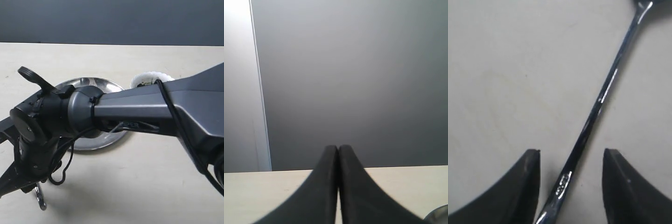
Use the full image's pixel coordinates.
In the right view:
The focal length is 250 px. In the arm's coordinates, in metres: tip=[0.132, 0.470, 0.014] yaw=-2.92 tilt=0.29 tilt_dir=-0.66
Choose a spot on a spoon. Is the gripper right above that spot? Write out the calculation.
Spoon: pixel (600, 101)
Spot straight below the gripper: (578, 154)
Gap right in the image: about 0.012 m
Gap up in the image: about 0.029 m
Image right, in the arm's axes = (cos(yaw), sin(yaw)) = (cos(-2.92), sin(-2.92)) = (-0.976, -0.220)
Image up, in the arm's axes = (-sin(yaw), cos(yaw)) = (0.220, -0.976)
Move = gap right * image right + gap up * image up = 0.012 * (-0.976, -0.220) + 0.029 * (0.220, -0.976) = (-0.005, -0.031) m
New position = tip + move = (0.132, 0.470) + (-0.005, -0.031) = (0.127, 0.439) m
Distance to move = sqrt((-0.005)^2 + (-0.031)^2) = 0.031 m
Lined up (within 0.02 m)? 0.031 >= 0.02, so no
